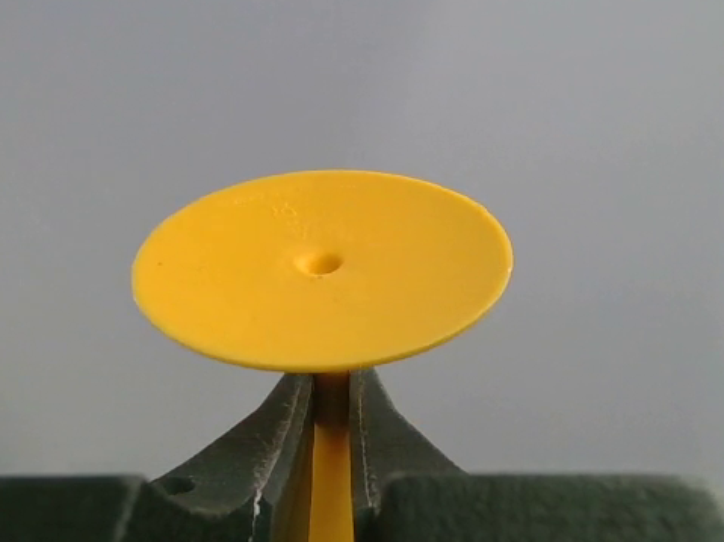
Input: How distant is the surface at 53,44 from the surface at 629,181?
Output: 559 mm
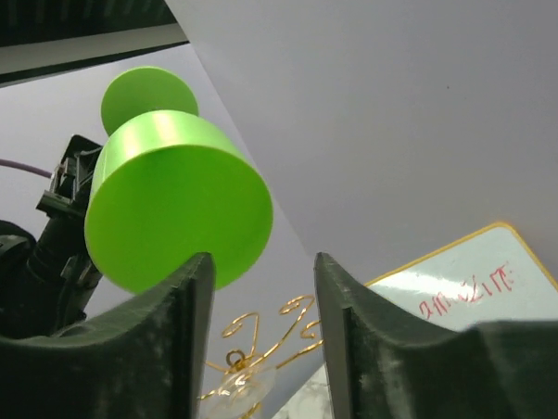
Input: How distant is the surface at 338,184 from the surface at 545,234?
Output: 407 mm
